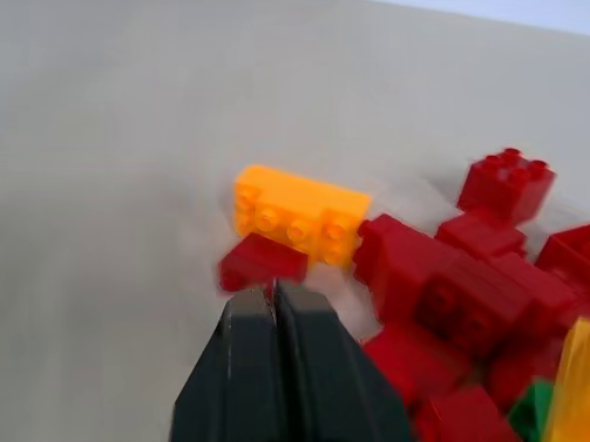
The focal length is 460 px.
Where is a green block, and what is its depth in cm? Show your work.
Pixel: (530, 410)
Endpoints: (522, 439), (536, 380)
Span in the image = √((536 − 522)² + (439 − 380)²) = 61 px
Physical span ≈ 1.7 cm
Depth = focal length × physical span ÷ span in the image = 460 × 1.7 ÷ 61 = 12.8 cm
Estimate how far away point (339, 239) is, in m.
0.199
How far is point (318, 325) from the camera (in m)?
0.073
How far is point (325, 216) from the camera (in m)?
0.199
